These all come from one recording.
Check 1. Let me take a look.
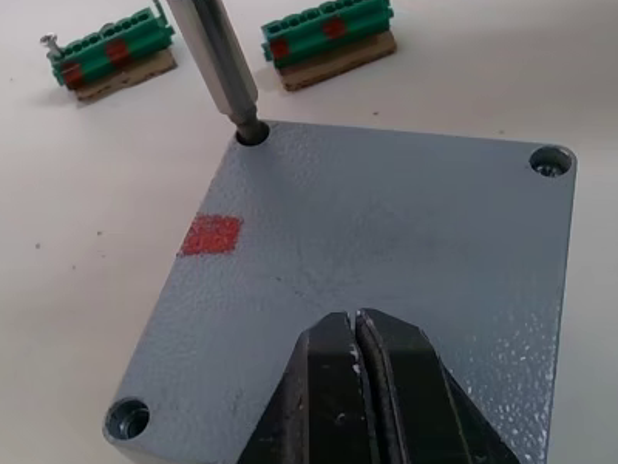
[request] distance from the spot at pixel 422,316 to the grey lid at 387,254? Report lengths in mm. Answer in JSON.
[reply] {"value_mm": 14}
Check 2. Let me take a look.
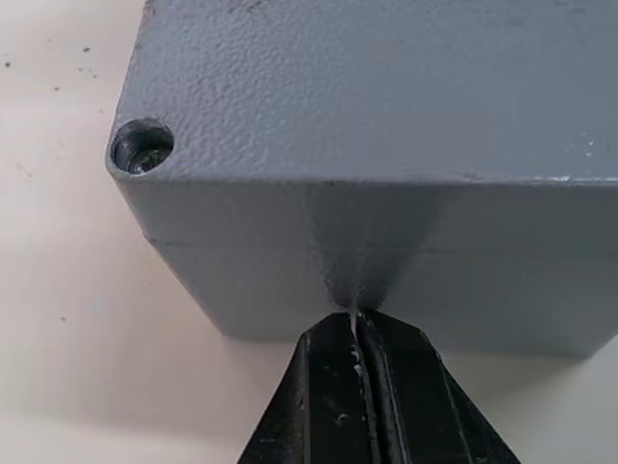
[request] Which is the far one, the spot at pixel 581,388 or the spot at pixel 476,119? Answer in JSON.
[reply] {"value": "spot at pixel 581,388"}
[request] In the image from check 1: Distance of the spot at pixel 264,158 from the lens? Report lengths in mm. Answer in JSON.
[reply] {"value_mm": 127}
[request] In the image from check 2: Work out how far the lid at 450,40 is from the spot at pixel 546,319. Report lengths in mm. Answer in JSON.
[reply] {"value_mm": 46}
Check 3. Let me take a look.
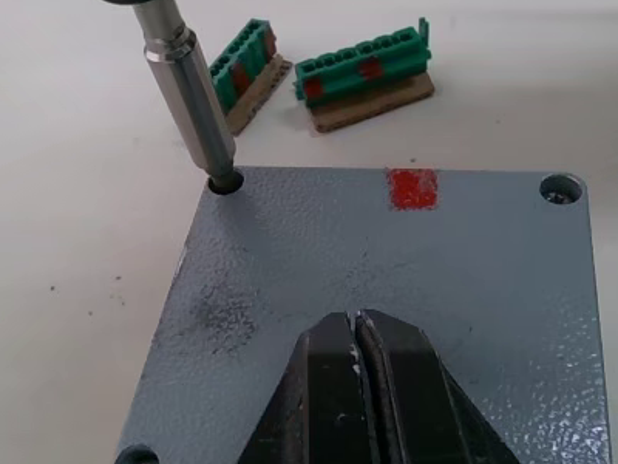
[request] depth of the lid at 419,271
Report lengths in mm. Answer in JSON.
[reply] {"value_mm": 111}
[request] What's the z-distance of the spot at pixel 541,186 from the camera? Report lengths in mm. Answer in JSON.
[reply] {"value_mm": 120}
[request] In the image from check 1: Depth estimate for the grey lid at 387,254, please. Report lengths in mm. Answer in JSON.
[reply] {"value_mm": 112}
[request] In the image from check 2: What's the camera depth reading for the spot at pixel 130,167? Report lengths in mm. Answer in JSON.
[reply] {"value_mm": 72}
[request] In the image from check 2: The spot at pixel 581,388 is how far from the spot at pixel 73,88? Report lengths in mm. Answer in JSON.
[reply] {"value_mm": 134}
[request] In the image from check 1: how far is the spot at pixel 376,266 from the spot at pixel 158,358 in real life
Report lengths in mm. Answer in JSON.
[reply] {"value_mm": 42}
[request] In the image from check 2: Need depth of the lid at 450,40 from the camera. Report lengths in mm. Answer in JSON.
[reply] {"value_mm": 73}
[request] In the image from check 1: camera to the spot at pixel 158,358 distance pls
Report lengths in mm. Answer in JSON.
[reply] {"value_mm": 105}
